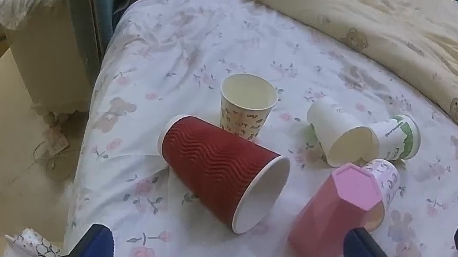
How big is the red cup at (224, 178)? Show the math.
Real span ~ 14.1 cm
Edge pixels: (158, 149), (275, 201)
Span in the image = sqrt((275 - 158)**2 + (201 - 149)**2) = 128 px
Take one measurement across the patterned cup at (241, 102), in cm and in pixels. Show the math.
Real span ~ 6.0 cm
Edge pixels: (221, 92), (267, 116)
Span in the image = sqrt((267 - 221)**2 + (116 - 92)**2) = 52 px
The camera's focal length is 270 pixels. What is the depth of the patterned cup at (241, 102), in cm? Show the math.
Depth = focal length * real span / span in the image = 270 * 6.0 / 52 = 31.2 cm
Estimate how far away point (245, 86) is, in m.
0.326
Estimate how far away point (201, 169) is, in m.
0.252
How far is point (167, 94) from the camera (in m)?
0.382
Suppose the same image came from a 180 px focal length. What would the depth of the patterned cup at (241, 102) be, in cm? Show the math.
Depth = focal length * real span / span in the image = 180 * 6.0 / 52 = 20.8 cm
